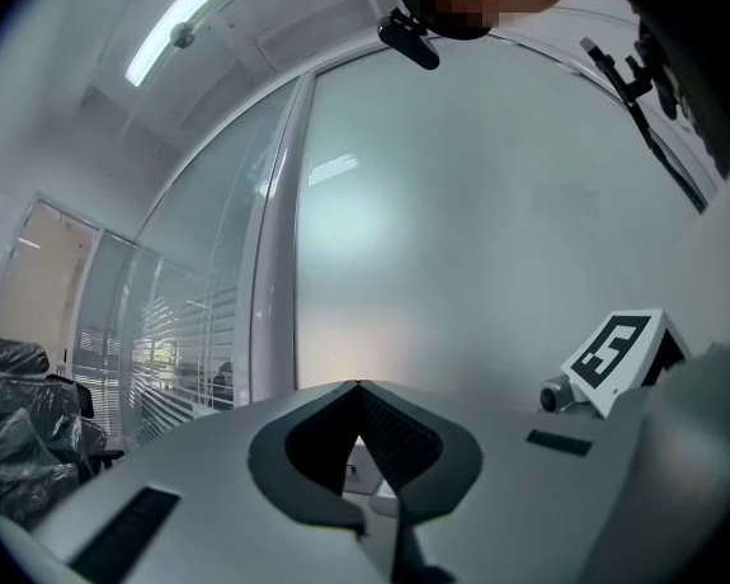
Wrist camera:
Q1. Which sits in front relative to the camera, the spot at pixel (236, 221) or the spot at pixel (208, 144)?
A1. spot at pixel (236, 221)

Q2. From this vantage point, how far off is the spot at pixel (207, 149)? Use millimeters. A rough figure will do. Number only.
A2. 752

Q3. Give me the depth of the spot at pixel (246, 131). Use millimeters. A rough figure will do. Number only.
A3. 541

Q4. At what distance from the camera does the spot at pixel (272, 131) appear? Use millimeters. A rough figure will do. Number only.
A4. 417

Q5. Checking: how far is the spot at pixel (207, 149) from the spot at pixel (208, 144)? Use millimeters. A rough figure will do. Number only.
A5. 100

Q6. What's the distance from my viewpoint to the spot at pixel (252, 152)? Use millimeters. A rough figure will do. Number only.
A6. 430

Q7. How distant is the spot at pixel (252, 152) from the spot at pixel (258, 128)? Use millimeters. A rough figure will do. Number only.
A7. 181

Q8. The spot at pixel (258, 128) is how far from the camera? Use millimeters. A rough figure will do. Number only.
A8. 488

